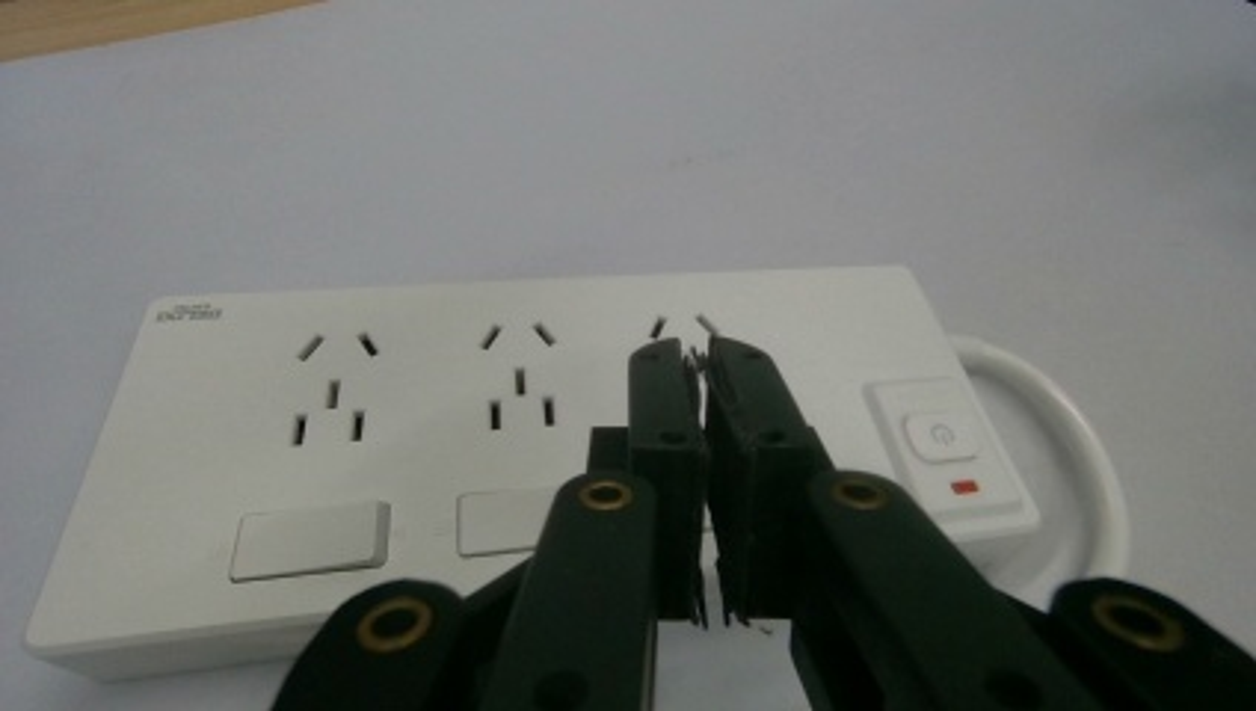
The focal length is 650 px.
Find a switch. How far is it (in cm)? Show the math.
Position in the image: (294, 540)
Edge pixels: (235, 549), (385, 532)
Span in pixels = √((385 − 235)² + (549 − 532)²) = 151 px
Real span ≈ 3.0 cm
Depth = focal length × real span / span in pixels = 650 × 3.0 / 151 = 12.9 cm
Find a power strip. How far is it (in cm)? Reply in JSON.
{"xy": [342, 442], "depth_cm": 14.5}
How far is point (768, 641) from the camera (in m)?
0.151
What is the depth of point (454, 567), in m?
0.132
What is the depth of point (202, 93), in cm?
25.2
